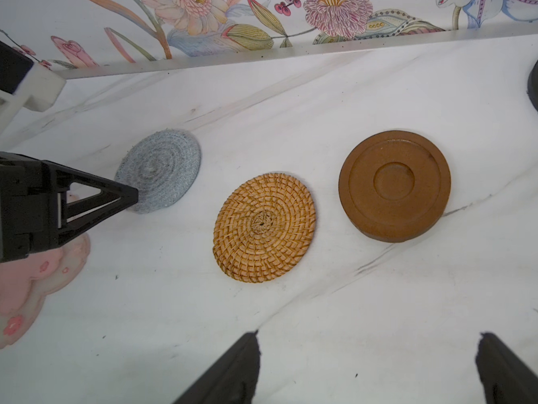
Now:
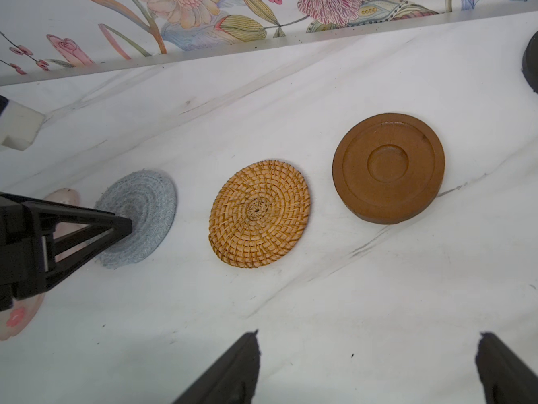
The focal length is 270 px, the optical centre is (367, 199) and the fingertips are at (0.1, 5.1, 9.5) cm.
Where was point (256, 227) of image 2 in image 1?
[261, 241]
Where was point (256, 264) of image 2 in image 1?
[260, 278]
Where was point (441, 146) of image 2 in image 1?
[447, 165]
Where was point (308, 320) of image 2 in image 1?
[312, 338]
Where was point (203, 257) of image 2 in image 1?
[206, 269]
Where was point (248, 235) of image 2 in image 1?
[252, 249]
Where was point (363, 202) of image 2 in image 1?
[368, 220]
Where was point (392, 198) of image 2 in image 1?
[398, 217]
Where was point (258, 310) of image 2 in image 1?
[262, 325]
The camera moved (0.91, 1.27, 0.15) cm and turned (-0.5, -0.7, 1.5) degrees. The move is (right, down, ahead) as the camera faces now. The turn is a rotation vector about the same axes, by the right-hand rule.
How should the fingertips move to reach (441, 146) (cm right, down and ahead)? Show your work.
Match in image 1: (447, 165)
Lens distortion: small
With the camera's turn undone = (447, 165) rotated by (0.5, 0.7, -1.5) degrees = (450, 160)
Shift in y = 160 - 146 = 14 px
Pixels from centre = 160 - 199 = -39 px
Depth = (focal length * move down - pixels from centre * move ahead) / shift = (270 * 1.27 - (-39) * 0.15) / 14 = (342.9 - (-5.85)) / 14 = 348.75 / 14 = 24.9 cm
Right of the camera: about 6.8 cm
Down from the camera: about -4.6 cm
Offset = (right, down, depth) - fingertips = (6.8, -4.6, 24.9) - (0.1, 5.1, 9.5) = (6.7, -9.7, 15.4) cm
Is that point where the fingertips would close? no
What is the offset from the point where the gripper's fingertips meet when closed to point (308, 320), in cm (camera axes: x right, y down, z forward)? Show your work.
Match in image 1: (312, 338)
Lens distortion: small, but non-square pixels can throw off triangulation
Depth by eye: about 22.6 cm
Right of the camera: about -5.0 cm
Down from the camera: about 9.5 cm
Offset = (right, down, depth) - fingertips = (-5.0, 9.5, 22.6) - (0.1, 5.1, 9.5) = (-5.1, 4.4, 13.1) cm
Is that point where the fingertips would close? no
